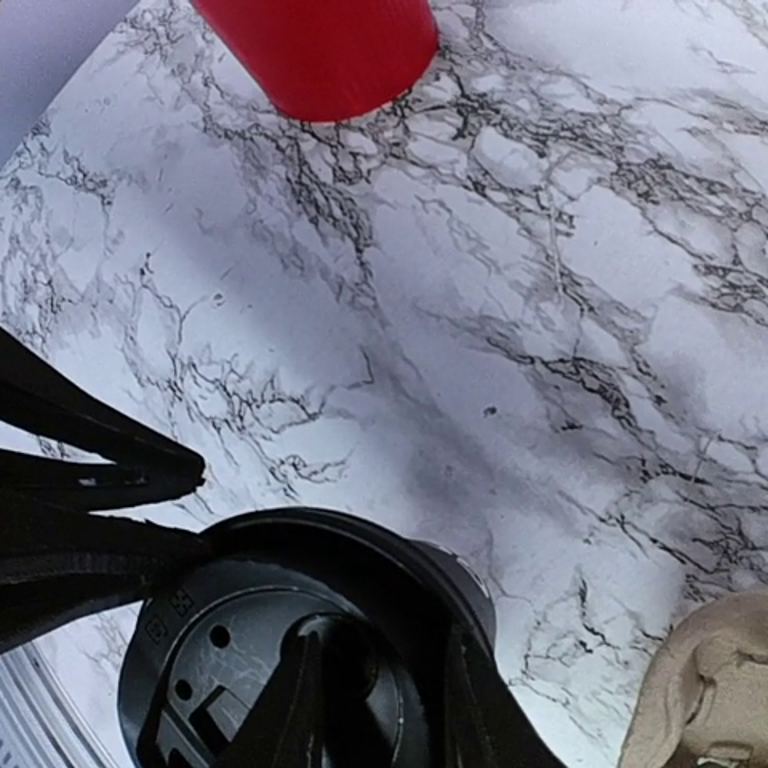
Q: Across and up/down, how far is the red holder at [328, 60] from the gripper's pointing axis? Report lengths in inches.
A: 0.9in to the left, 4.8in up.
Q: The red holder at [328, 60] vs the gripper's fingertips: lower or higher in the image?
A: Higher.
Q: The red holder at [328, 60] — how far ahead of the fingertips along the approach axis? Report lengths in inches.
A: 8.1in.
